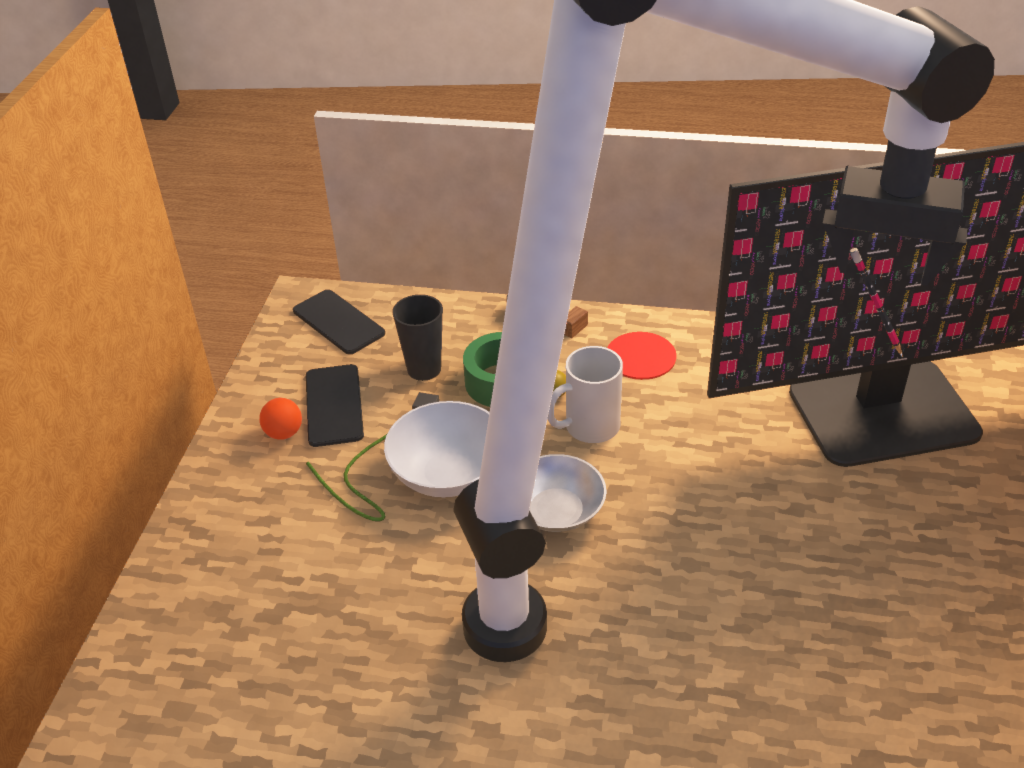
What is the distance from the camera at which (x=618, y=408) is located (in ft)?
5.07

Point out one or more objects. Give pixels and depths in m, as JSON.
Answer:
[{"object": "cup", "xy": [420, 334], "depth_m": 1.598}]

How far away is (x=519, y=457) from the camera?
3.694 feet

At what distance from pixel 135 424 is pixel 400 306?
0.49 metres

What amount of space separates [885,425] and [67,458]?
1.12m

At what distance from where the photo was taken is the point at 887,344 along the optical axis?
4.899ft

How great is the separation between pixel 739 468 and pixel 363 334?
1.940 feet

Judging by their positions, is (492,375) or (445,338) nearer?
(492,375)

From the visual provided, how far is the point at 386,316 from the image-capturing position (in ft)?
5.84

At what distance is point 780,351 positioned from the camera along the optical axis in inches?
57.56

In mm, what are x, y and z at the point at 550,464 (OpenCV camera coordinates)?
(50, 104, 1500)

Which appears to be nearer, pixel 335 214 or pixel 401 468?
pixel 401 468

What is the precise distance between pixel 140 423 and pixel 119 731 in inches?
25.78

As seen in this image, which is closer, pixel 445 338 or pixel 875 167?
pixel 875 167

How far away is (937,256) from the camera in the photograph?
1151 mm

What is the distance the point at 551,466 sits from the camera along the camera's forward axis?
59.09 inches

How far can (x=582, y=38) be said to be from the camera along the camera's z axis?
864 mm

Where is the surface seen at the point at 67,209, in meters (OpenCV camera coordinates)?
(-0.593, -0.233, 1.551)
